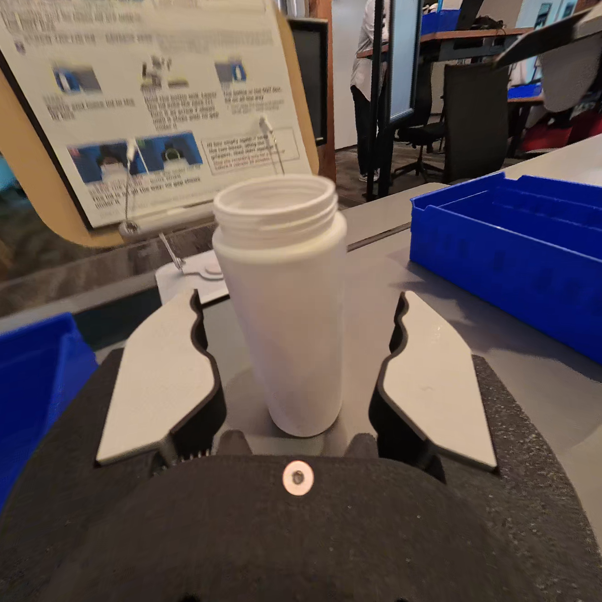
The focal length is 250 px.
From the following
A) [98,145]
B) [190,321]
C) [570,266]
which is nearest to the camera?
[190,321]

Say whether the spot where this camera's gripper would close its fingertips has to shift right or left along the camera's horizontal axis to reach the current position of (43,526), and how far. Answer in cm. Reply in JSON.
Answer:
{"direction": "left", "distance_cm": 4.5}

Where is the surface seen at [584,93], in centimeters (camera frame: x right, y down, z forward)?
(22.7, -16.6, 20.2)

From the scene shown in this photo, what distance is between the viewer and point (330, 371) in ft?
0.590

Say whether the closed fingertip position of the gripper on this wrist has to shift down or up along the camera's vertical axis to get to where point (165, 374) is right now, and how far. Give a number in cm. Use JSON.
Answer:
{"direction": "down", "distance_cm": 3.0}

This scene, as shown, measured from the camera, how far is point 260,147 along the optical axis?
337mm

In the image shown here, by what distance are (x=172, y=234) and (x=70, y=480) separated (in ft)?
9.600

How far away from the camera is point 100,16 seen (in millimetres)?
251

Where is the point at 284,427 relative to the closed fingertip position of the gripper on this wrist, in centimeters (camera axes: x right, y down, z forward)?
(-1.3, 11.7, 7.4)

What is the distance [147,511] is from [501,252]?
368 millimetres

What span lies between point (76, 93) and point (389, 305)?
42.2cm

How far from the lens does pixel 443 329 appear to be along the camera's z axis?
0.096 meters

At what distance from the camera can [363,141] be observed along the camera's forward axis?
2.716 meters

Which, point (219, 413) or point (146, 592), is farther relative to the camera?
point (219, 413)

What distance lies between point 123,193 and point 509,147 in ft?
16.022

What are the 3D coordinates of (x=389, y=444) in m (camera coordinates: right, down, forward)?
(0.026, 0.041, 0.072)

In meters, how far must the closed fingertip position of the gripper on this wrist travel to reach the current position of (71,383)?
0.182

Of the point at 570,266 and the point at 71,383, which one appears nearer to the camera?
the point at 71,383

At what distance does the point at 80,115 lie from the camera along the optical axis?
10.16 inches

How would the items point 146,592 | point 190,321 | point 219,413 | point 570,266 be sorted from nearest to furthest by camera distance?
1. point 146,592
2. point 219,413
3. point 190,321
4. point 570,266

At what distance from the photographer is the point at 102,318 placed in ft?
1.273

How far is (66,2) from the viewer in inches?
9.43

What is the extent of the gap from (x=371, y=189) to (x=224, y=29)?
74.67 inches

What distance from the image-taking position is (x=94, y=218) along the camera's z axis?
10.90 inches

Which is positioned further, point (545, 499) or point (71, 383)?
point (71, 383)

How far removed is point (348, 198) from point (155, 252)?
6.733 ft

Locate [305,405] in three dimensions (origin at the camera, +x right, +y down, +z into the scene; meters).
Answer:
(0.003, 0.079, 0.190)
